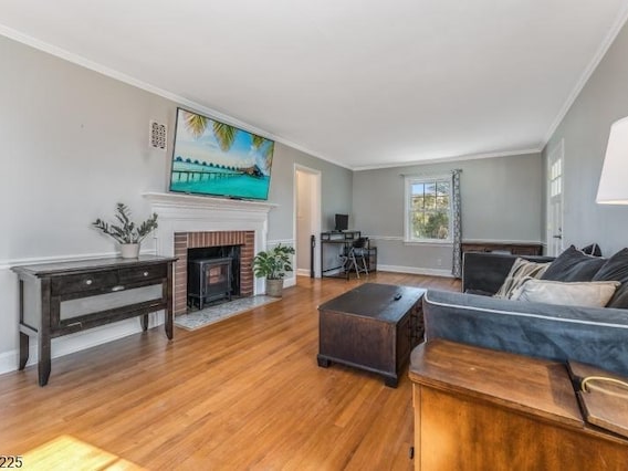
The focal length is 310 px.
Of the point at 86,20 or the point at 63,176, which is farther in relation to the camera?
the point at 63,176

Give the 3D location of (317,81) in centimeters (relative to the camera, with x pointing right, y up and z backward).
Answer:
(4, 148, -298)

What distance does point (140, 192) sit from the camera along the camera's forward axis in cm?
312

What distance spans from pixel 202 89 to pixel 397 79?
6.36 feet

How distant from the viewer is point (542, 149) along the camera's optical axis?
540 centimetres

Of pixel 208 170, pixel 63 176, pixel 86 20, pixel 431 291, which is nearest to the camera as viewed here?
pixel 431 291

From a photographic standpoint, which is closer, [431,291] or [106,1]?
[431,291]

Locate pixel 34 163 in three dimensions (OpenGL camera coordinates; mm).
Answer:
(-2131, 554, -2405)

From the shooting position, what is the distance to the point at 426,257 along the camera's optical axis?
658cm

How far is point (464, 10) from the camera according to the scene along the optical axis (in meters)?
1.97

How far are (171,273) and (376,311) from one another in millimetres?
1857

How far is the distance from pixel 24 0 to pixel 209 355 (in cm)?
270

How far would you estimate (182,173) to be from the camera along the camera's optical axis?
3.40 m

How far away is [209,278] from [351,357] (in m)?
2.20

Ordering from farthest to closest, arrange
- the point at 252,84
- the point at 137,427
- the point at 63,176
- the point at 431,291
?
the point at 252,84, the point at 63,176, the point at 137,427, the point at 431,291

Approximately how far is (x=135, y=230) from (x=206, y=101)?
161 centimetres

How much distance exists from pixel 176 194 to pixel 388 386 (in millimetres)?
2804

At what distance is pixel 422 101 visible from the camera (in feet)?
11.2

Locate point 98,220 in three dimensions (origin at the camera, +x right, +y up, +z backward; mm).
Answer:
(-1870, 131, -2735)

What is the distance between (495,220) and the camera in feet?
19.5

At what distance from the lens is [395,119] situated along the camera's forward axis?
13.2ft

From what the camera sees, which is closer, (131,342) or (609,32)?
(609,32)

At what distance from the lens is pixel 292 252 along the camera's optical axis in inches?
195
